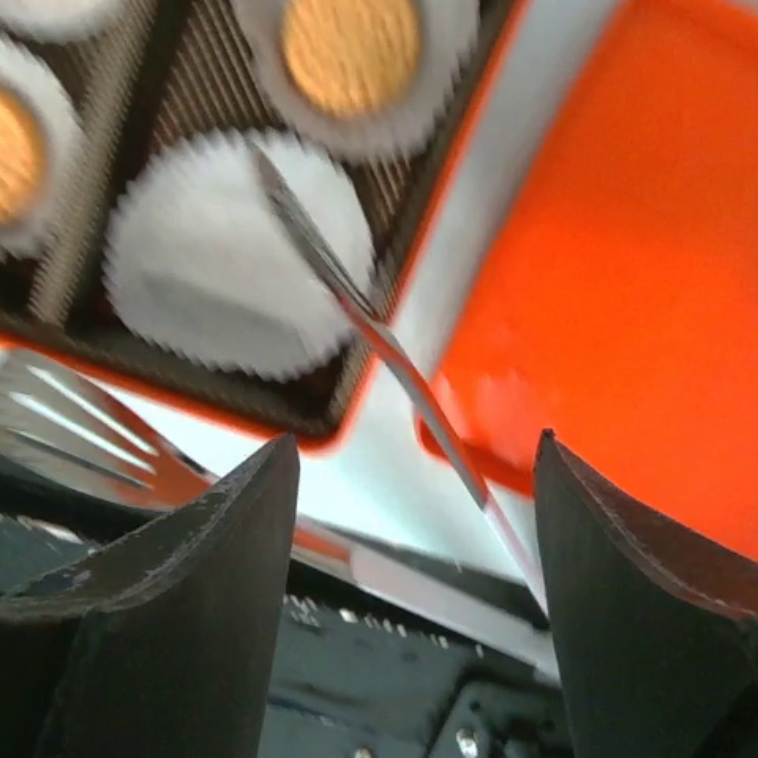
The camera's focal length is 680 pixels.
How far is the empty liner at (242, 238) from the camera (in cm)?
24.4
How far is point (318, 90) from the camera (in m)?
0.23
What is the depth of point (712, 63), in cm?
25.4
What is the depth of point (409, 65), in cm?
23.2
